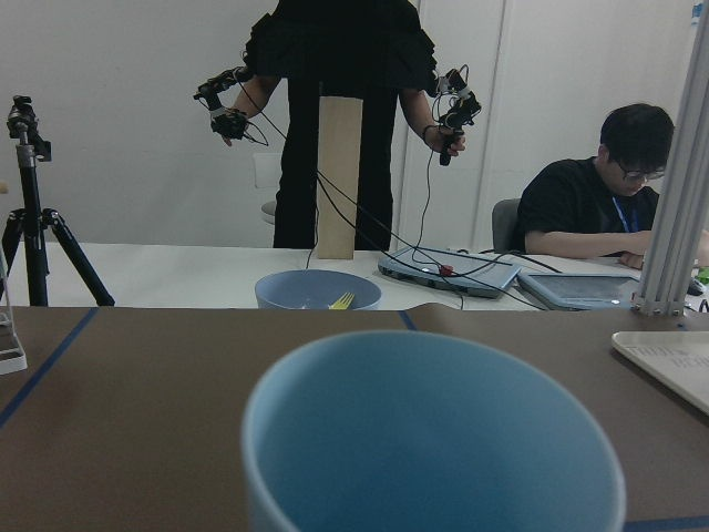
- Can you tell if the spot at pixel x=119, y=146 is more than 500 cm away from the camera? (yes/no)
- No.
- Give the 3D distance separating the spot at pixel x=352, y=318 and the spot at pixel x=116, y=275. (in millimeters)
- Around 623 mm, point to point.
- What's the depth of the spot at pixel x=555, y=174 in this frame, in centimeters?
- 159.3 cm.
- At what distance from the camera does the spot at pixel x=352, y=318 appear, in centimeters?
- It's roughly 67.5 cm from the lens.
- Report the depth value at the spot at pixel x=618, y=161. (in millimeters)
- Close to 1538 mm.
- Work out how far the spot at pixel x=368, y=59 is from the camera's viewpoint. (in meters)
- Depth: 1.172 m.
